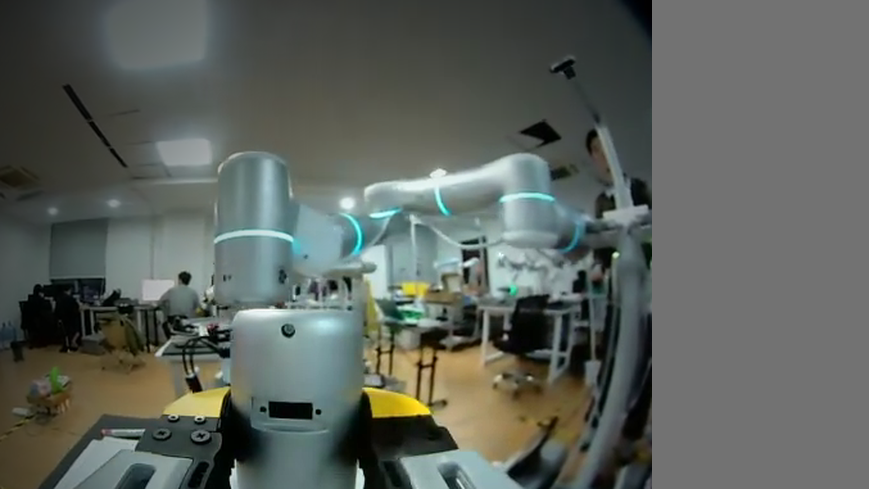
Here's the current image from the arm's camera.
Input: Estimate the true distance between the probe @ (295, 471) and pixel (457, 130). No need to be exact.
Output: It comes to 10 ft.
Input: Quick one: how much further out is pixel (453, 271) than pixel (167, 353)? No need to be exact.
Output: Pixel (453, 271) sits 10 ft further back.
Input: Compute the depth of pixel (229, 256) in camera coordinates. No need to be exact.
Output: Roughly 1 ft from the viewpoint.
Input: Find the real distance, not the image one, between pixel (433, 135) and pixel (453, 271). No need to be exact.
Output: About 8 ft, straight-line.
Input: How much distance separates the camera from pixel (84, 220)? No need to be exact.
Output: Its depth is about 12 ft.
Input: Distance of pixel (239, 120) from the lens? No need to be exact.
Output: Roughly 8 ft.
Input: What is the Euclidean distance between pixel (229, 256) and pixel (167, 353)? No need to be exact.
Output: Somewhere around 4 ft.
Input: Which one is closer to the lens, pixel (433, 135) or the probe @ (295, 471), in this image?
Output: The probe @ (295, 471) is closer to the camera.
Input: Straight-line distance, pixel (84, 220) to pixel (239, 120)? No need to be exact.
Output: Estimated: 14 ft.
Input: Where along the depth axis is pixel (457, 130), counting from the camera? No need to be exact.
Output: Roughly 8 ft.
